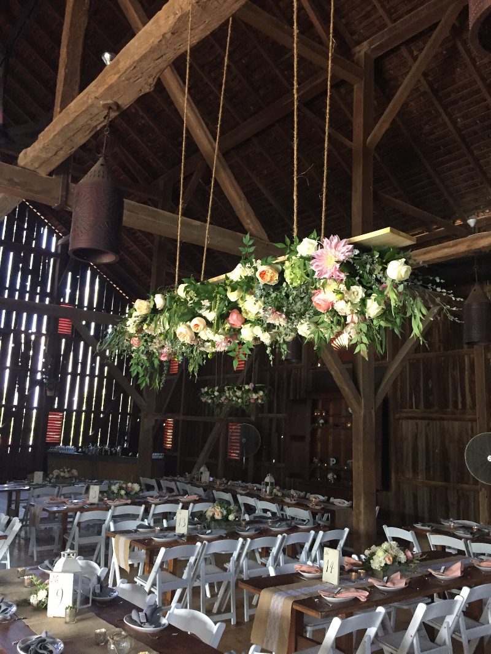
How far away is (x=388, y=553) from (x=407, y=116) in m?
6.60

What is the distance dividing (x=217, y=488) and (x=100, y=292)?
8.30 m

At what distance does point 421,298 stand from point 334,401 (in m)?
8.08

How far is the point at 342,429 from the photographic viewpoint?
1072 centimetres

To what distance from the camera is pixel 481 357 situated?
8.53 metres

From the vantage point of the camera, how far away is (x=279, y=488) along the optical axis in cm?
936

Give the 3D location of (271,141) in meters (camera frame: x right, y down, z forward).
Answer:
(0.48, -3.43, 9.88)

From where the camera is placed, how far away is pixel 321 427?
11.2m

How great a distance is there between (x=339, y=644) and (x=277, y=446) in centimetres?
837

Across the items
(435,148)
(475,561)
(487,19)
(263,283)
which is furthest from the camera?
(435,148)

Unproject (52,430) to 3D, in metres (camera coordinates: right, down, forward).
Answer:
(-5.37, 2.89, 14.86)

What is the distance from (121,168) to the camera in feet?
39.0

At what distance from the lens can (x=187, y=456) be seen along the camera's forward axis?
47.3 feet

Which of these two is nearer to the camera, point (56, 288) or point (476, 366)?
point (476, 366)

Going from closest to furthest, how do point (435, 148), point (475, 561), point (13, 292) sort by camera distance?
point (475, 561), point (435, 148), point (13, 292)

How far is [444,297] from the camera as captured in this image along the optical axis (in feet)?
24.2

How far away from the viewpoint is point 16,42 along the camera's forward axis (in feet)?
32.2

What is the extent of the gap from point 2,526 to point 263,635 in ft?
9.93

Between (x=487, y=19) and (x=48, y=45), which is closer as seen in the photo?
(x=487, y=19)

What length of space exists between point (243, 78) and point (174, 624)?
27.2ft

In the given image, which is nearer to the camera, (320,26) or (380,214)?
(320,26)

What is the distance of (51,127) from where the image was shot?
3.98 metres

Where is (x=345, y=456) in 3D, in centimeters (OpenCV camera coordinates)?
(199, 256, 1058)
